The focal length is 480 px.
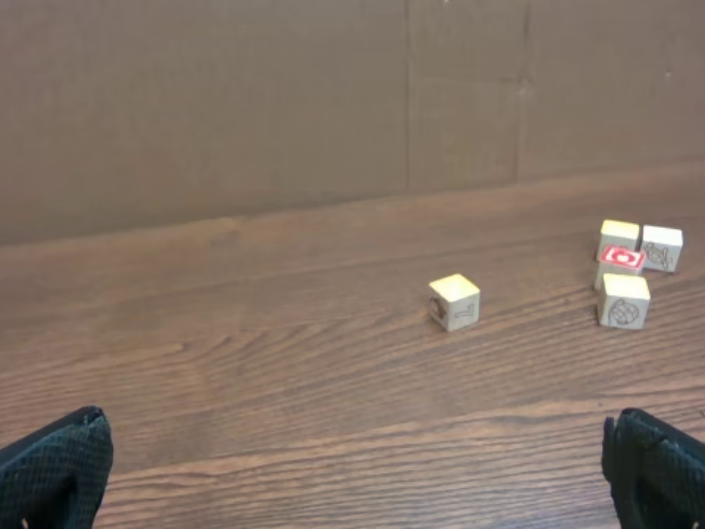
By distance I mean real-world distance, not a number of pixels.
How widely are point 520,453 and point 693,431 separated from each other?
0.348ft

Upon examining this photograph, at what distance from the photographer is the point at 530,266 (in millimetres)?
454

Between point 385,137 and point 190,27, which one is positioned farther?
point 385,137

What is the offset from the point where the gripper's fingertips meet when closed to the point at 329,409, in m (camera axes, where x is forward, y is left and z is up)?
(0.225, 0.014, -0.063)

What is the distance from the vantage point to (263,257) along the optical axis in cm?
51.0

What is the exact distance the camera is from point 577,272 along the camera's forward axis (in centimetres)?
44.0

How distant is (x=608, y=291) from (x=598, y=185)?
30.1 cm

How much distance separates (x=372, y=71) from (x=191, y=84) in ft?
0.686

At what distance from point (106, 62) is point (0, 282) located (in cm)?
26.7

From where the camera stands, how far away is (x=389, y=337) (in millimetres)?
381

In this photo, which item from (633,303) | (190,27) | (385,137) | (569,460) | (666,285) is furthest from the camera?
(385,137)

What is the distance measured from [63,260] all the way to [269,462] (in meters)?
0.400

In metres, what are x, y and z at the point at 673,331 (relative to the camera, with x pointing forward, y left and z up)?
(0.360, -0.245, -0.051)

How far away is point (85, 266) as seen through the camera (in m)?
0.526

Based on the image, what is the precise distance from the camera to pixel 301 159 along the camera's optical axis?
1.965ft

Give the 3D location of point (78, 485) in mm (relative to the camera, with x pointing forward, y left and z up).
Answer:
(77, 45, -36)

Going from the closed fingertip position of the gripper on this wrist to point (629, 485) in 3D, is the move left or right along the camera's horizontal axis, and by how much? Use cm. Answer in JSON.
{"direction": "right", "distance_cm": 4.8}

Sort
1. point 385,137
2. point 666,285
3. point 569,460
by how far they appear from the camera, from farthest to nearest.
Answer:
1. point 385,137
2. point 666,285
3. point 569,460

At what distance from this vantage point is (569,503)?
9.88 inches

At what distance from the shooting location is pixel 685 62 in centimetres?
59.7

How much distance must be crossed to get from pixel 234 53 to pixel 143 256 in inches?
9.84

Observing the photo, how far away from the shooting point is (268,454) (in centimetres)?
29.2

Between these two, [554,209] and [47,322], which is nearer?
[47,322]

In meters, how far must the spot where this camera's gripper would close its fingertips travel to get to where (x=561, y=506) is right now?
0.212

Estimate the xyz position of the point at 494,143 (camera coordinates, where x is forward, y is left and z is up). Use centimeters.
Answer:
(61.5, -18.3, 15.7)

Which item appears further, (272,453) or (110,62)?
(110,62)

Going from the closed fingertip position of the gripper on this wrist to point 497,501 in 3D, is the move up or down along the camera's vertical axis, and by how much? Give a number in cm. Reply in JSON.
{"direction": "down", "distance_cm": 9.4}
